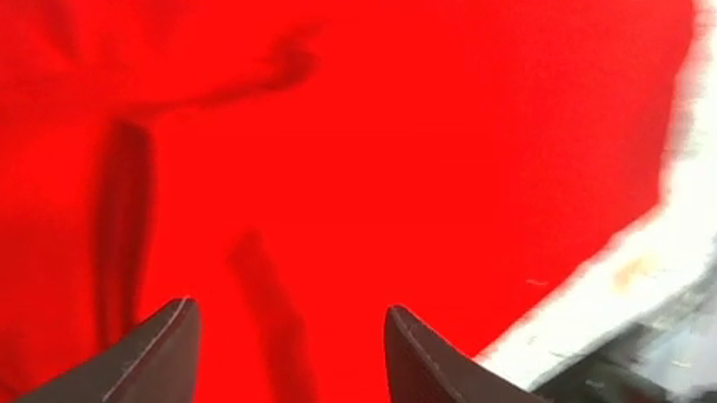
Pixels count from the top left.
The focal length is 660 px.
The off-center distance of the red cloth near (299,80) from the gripper centerline is 3 mm right.
Depth-wise, along the approach, the red cloth lies in front of the fingers by 117 mm.
